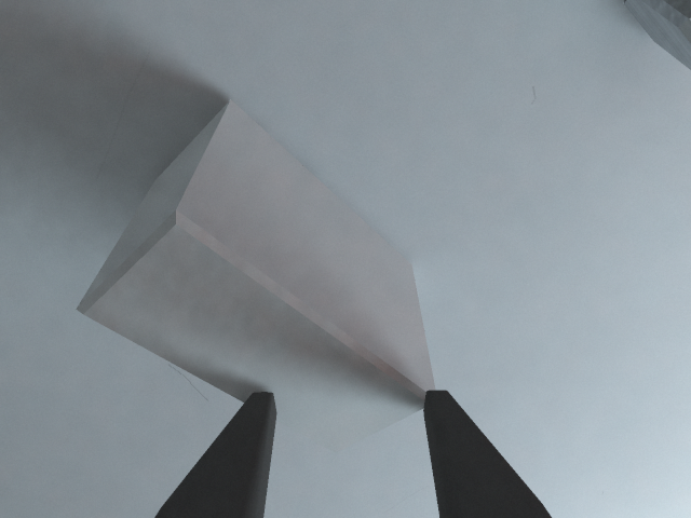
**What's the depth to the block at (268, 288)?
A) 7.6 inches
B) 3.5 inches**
B

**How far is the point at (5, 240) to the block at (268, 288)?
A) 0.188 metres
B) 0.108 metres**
B

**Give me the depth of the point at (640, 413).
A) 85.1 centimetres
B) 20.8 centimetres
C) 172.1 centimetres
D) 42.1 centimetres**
B

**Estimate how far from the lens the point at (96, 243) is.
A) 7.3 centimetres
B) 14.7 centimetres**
B

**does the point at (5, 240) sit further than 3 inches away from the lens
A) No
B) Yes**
B

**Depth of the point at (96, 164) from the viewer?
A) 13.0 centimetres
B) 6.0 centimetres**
A

